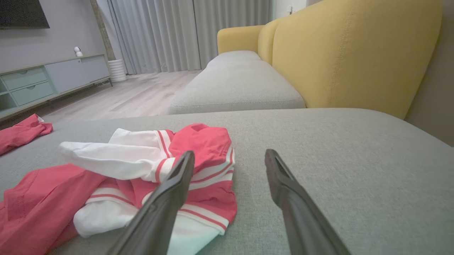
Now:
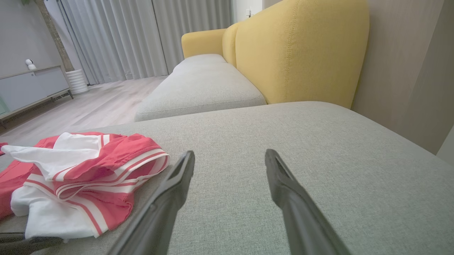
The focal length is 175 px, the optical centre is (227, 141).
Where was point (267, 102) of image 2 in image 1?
[307, 105]
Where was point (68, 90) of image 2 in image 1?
[109, 78]
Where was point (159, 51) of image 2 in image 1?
[194, 46]
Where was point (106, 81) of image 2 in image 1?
[143, 72]
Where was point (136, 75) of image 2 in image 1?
[170, 68]
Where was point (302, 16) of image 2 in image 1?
[361, 12]
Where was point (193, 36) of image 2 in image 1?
[229, 32]
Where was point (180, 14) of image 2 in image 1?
[218, 9]
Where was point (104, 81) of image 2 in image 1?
[141, 72]
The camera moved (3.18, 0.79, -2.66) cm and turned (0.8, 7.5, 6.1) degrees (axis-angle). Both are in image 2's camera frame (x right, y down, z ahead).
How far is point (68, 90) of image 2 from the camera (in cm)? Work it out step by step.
In image 1: (109, 78)
Lens distortion: too large to triangulate
Estimated depth ≈ 256.7 cm
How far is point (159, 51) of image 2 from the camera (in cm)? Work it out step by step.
In image 1: (194, 46)
Lens distortion: small
Corrected for the turn = (194, 46) rotated by (-0.8, -7.5, -6.1) degrees = (160, 51)
Disparity in x = 160 - 159 = 1 px, too small to triangulate
Estimated depth ≈ 339.4 cm
